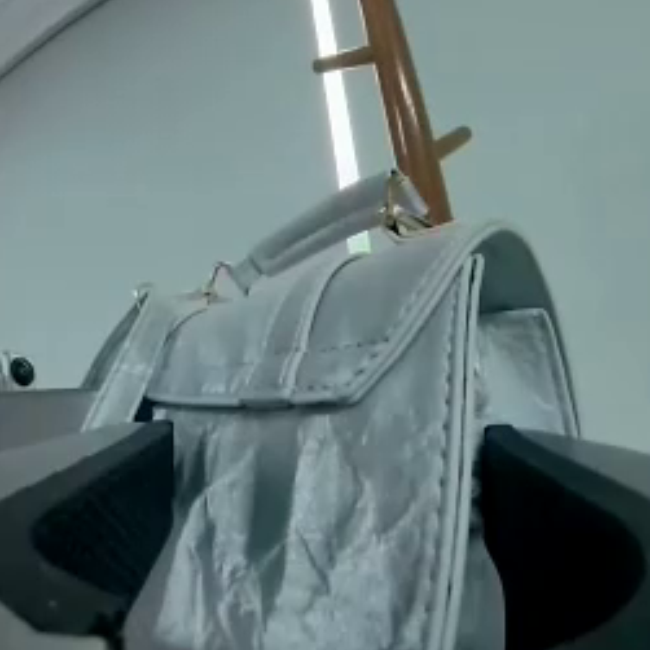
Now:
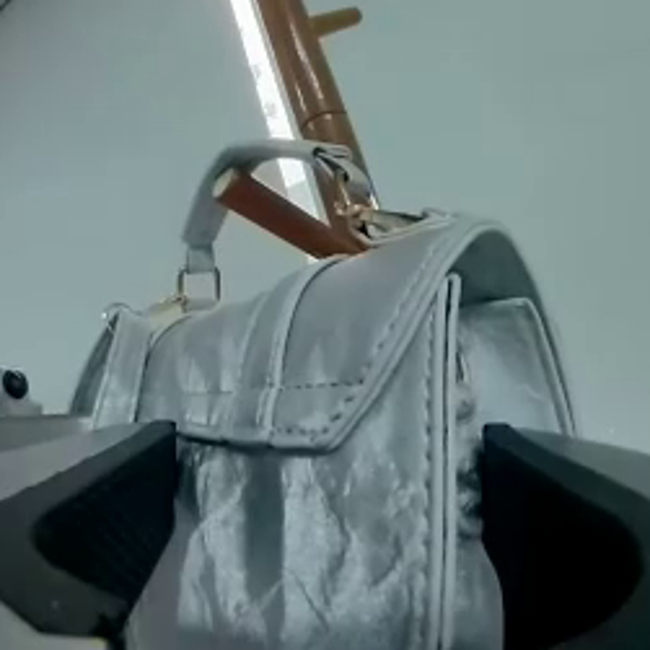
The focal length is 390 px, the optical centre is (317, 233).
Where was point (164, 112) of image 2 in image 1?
[238, 148]
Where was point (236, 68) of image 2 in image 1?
[317, 121]
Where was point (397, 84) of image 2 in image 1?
[471, 167]
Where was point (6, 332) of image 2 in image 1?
[31, 318]
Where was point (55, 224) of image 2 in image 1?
[111, 231]
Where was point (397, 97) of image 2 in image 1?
[469, 179]
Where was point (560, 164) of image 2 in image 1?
[614, 272]
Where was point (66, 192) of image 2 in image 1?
[127, 203]
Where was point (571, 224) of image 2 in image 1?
[614, 331]
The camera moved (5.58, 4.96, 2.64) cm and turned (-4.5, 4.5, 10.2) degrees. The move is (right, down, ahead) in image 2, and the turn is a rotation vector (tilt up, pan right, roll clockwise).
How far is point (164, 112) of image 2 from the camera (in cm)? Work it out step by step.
Match in image 1: (238, 148)
Lens distortion: too large to triangulate
Depth ≈ 83.5 cm
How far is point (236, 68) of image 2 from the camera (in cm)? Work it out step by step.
Match in image 1: (317, 121)
Lens distortion: too large to triangulate
Depth ≈ 78.3 cm
